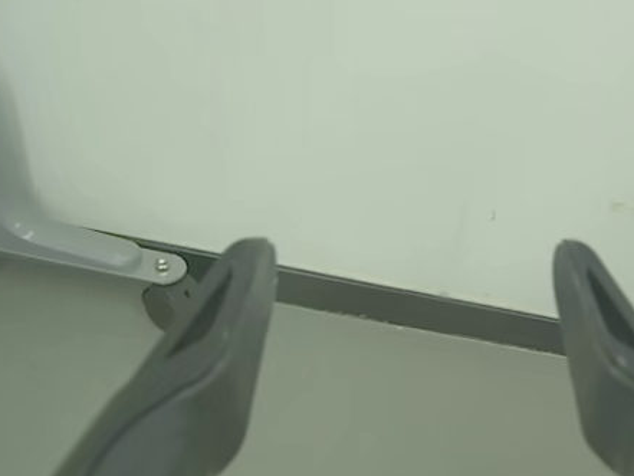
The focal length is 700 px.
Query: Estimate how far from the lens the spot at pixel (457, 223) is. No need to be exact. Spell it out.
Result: Seventy-two centimetres
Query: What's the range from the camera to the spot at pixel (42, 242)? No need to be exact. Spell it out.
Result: Seventy-three centimetres
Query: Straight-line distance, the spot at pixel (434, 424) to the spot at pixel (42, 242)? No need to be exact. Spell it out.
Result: Forty-three centimetres
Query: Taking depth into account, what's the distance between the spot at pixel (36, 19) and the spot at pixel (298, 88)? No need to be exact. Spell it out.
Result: Twenty-four centimetres
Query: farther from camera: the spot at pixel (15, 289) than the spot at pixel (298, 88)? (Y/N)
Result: Y
